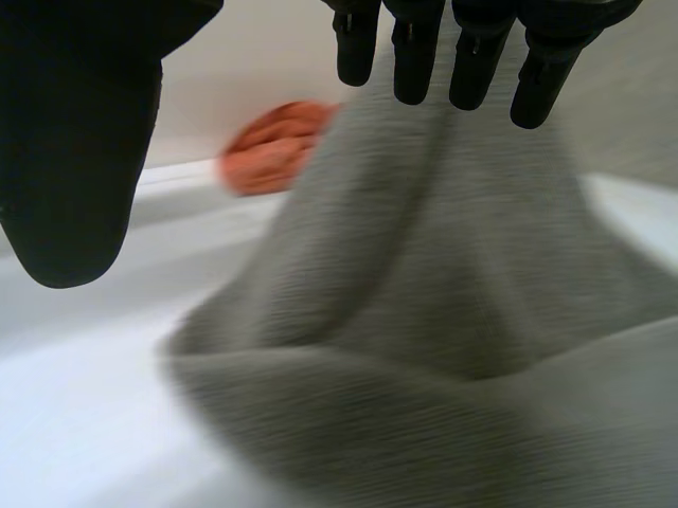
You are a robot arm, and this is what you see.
What depth would a depth sensor at the camera report for the spot at (291, 42)?
[a] 0.583 m [b] 2.612 m [c] 1.234 m [d] 0.275 m
[a]
For this image, determine the depth of the spot at (126, 397).
[a] 0.119 m [b] 0.248 m [c] 0.518 m [d] 1.083 m
[b]
For this image, determine the depth of the spot at (25, 367).
[a] 0.192 m [b] 0.270 m
[b]
